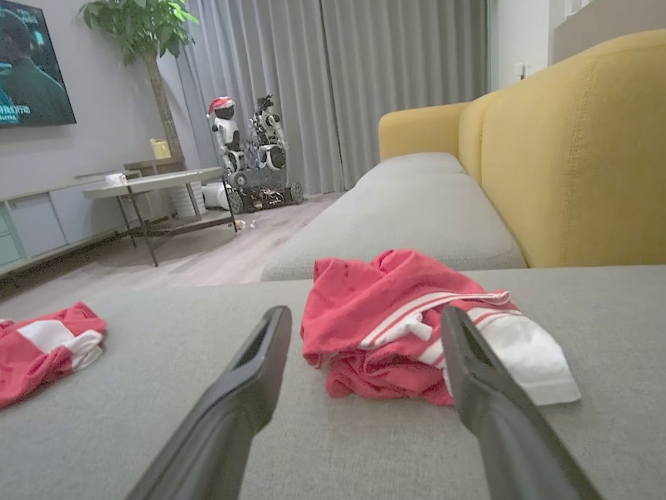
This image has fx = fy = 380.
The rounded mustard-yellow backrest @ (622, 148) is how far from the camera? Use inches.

21.5

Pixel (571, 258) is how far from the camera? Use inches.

24.5

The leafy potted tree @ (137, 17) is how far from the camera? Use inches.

123.2

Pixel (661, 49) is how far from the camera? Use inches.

20.5

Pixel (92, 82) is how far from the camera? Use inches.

119.0

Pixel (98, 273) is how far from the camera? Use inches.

89.4

